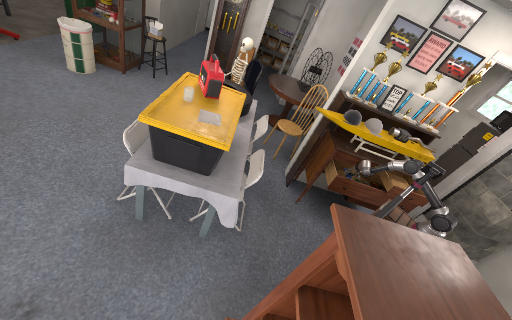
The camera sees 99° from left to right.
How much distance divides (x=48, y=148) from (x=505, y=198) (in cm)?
469.2

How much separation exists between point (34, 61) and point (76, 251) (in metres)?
2.992

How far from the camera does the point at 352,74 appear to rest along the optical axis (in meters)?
2.130

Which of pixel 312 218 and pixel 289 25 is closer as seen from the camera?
pixel 312 218

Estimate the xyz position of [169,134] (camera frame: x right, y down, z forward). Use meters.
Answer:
(-0.532, -0.157, 1.340)

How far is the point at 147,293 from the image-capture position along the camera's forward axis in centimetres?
152.2

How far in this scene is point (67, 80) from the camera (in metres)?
2.912

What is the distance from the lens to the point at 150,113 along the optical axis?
1299mm

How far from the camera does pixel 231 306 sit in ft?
5.383

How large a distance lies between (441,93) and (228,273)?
2645mm

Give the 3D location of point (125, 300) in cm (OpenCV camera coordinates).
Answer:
(-87.0, 93.7, 145.3)

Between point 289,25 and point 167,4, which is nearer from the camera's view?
point 167,4

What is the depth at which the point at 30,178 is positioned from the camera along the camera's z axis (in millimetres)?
1818

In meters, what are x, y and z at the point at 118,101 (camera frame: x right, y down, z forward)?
(-1.867, -0.794, 2.959)

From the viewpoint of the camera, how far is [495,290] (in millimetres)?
2556

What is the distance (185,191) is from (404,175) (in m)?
2.292

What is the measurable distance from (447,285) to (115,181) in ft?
7.766

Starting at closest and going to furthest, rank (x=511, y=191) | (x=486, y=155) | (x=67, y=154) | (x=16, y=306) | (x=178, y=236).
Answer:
(x=16, y=306) < (x=178, y=236) < (x=67, y=154) < (x=511, y=191) < (x=486, y=155)

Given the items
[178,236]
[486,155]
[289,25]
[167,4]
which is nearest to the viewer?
[178,236]

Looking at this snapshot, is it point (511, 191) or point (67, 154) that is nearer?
point (67, 154)

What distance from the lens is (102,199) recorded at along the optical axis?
6.227 ft

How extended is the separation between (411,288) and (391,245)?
9.2cm

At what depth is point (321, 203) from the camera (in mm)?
2865
